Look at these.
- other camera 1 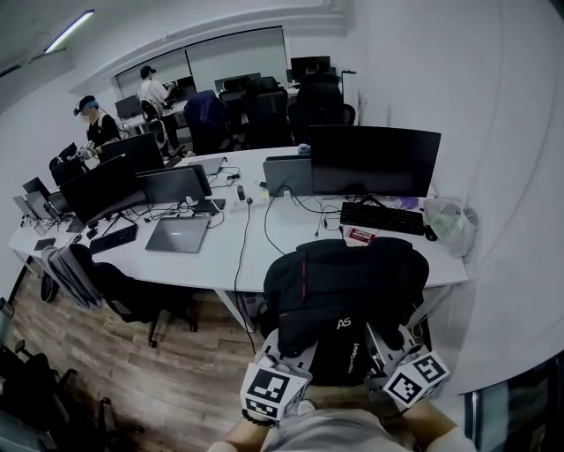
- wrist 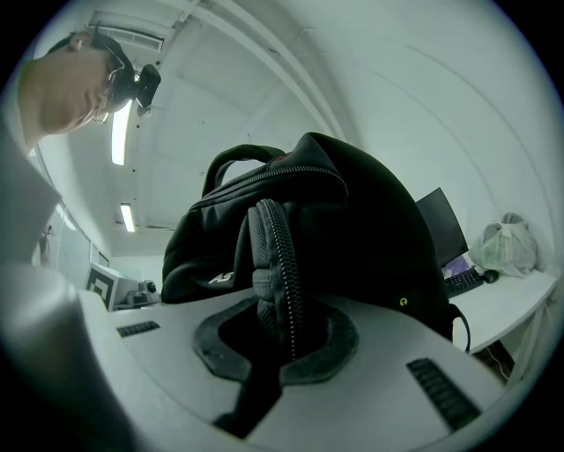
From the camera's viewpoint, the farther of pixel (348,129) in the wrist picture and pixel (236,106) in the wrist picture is pixel (348,129) in the wrist picture.
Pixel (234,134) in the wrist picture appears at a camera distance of six feet.
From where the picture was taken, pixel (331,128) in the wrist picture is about six feet away.
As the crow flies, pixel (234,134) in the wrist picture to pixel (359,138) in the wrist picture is seven feet.
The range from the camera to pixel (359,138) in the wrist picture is seven feet.
